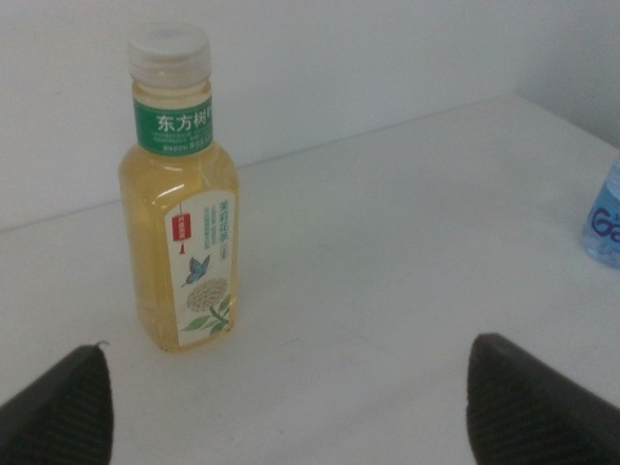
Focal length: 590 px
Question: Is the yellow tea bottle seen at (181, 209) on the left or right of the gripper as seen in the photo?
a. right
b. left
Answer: b

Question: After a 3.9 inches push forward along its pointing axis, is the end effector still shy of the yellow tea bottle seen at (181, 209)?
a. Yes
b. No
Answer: a

